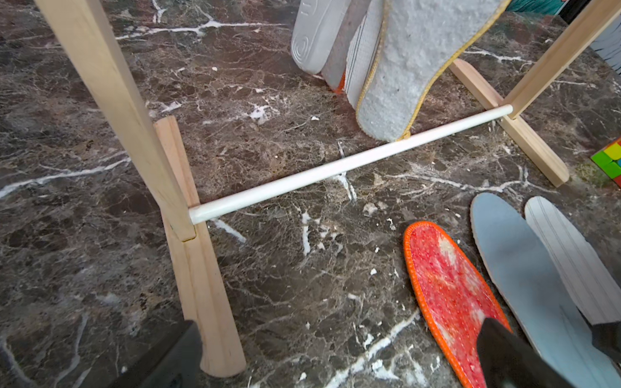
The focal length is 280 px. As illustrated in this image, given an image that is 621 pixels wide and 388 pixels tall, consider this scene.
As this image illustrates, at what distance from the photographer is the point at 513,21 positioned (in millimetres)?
537

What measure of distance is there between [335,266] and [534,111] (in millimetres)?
401

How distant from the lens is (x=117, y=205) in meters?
0.259

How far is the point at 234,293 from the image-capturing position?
238 mm

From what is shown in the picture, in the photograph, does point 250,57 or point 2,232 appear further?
point 250,57

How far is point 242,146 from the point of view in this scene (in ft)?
0.995

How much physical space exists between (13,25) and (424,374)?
0.536 meters

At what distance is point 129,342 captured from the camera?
0.216 m

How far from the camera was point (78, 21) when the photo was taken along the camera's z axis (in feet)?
0.302

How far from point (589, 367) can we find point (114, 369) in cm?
37.6

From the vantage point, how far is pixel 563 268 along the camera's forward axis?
11.24 inches

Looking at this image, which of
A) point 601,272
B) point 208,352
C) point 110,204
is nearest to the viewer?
point 208,352

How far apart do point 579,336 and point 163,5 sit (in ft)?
1.952

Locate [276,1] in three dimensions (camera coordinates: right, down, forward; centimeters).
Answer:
(-5.3, -28.4, 43.5)

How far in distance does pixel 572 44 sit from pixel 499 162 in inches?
5.57

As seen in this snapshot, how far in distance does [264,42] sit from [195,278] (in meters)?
0.302

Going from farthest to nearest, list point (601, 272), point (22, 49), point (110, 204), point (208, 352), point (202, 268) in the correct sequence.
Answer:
point (22, 49) > point (601, 272) > point (110, 204) > point (202, 268) > point (208, 352)

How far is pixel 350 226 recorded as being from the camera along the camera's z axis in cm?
27.7

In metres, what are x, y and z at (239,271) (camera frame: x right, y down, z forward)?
(-0.057, 0.059, 0.246)

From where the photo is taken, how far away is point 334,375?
0.723ft

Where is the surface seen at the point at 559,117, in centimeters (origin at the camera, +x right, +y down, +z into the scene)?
(39.5, -11.4, 40.7)

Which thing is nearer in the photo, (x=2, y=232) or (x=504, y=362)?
(x=504, y=362)

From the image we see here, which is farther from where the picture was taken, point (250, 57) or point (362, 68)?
point (250, 57)
